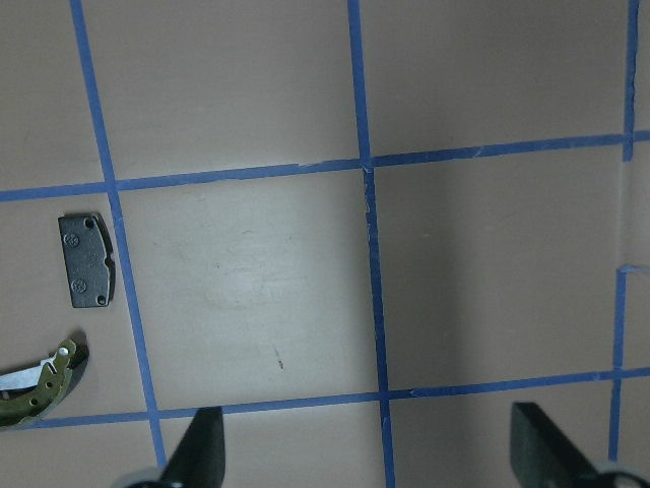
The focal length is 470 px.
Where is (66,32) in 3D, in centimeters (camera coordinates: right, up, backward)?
(-23.2, 18.6, -41.2)

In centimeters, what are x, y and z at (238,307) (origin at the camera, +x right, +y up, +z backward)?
(-9.1, -6.4, -46.7)

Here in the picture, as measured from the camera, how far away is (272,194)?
0.443m

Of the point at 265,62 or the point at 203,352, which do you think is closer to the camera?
the point at 265,62

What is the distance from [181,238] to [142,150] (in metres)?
0.088

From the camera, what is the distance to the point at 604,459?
50.4 centimetres

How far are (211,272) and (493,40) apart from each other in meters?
0.336

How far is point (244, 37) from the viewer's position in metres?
0.414

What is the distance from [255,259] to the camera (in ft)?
1.499

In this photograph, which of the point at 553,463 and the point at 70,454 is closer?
the point at 553,463

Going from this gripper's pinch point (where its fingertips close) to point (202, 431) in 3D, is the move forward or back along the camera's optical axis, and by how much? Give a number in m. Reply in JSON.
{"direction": "back", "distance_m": 0.032}

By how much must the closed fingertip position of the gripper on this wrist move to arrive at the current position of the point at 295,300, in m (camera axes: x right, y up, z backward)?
(-0.046, 0.002, -0.305)

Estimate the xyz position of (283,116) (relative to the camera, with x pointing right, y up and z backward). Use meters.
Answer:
(-0.042, 0.116, -0.429)

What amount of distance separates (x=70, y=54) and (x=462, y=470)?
56.4 centimetres

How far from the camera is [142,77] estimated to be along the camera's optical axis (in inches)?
16.57

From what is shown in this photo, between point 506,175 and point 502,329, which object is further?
point 502,329

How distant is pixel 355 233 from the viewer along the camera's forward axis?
0.452 metres

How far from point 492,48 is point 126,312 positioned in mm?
425

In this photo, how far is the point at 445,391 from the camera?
0.487m

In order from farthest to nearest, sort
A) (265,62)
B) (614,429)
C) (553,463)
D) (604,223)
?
(614,429)
(604,223)
(265,62)
(553,463)

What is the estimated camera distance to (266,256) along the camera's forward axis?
45.6 centimetres

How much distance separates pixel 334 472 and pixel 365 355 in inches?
5.48

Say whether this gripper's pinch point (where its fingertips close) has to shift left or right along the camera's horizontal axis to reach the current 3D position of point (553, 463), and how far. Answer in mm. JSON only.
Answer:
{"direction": "right", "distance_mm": 44}

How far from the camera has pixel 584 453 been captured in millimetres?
503

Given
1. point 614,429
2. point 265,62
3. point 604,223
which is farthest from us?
point 614,429

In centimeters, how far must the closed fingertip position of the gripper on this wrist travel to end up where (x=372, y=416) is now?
35.5

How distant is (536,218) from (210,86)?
32.8cm
